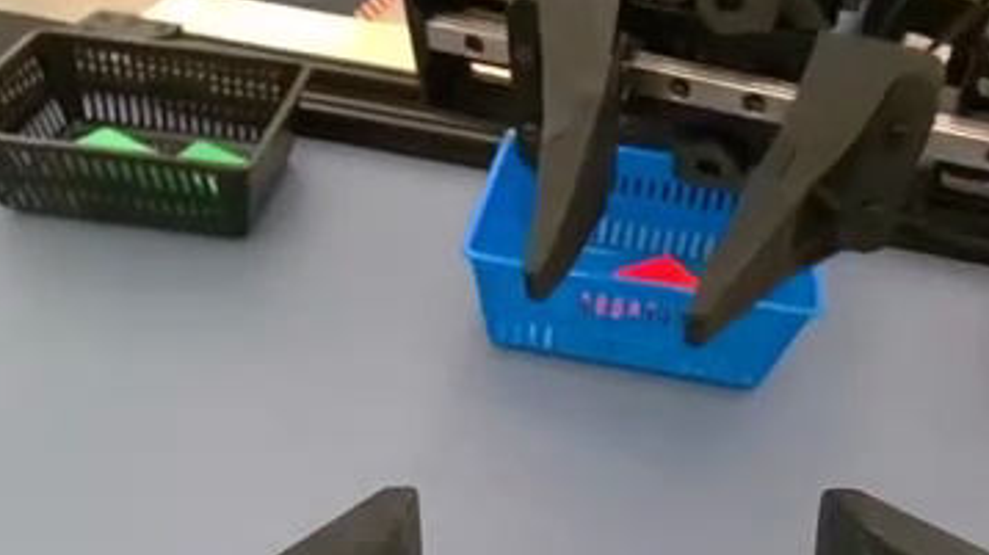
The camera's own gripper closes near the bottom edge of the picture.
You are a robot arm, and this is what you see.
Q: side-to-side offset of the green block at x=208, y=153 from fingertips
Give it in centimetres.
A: left 18cm
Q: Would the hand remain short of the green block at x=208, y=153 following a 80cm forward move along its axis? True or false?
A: false
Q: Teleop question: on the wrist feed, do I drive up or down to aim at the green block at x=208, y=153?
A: up
